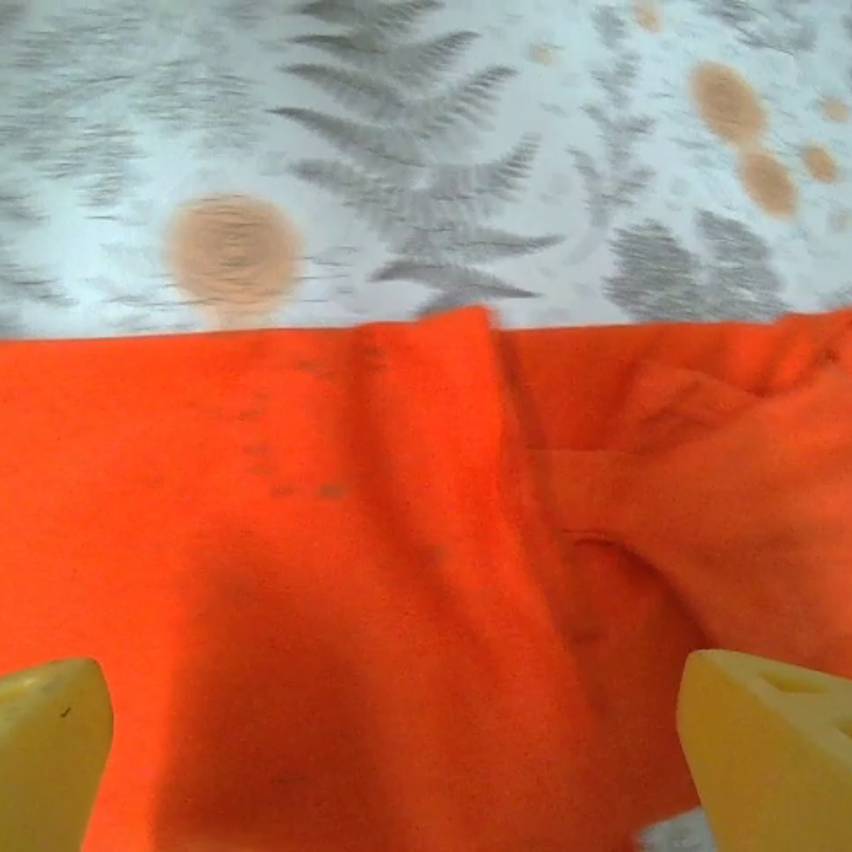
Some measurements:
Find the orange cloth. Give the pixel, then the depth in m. 331,535, 0.179 m
